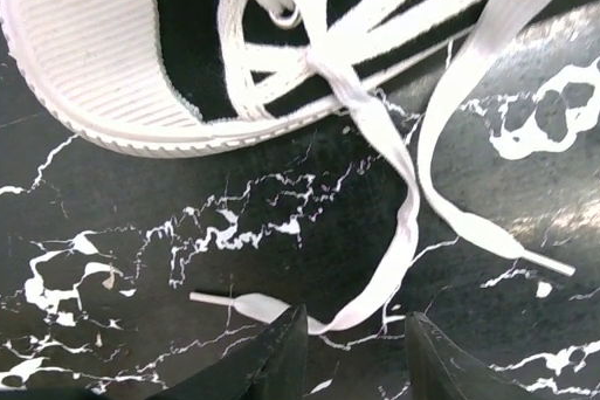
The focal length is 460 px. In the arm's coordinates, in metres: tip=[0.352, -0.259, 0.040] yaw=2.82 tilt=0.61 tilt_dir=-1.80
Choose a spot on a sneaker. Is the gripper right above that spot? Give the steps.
Sneaker: at (156, 64)
Where the gripper would land: (363, 296)
Offset right in the picture ≈ -0.052 m
Offset up in the picture ≈ 0.074 m
Picture right, in the arm's axes = (cos(yaw), sin(yaw)) = (cos(2.82), sin(2.82)) = (-0.949, 0.316)
Picture up, in the arm's axes = (-sin(yaw), cos(yaw)) = (-0.316, -0.949)
Move = offset right × picture right + offset up × picture up = -0.052 × (-0.949, 0.316) + 0.074 × (-0.316, -0.949) = (0.026, -0.087) m
Target = tip + move = (0.352, -0.259) + (0.026, -0.087) = (0.378, -0.346) m
Length of the move = √(0.026² + (-0.087)²) = 0.091 m
Lined up (within 0.02 m)? 0.091 ≥ 0.02, so no
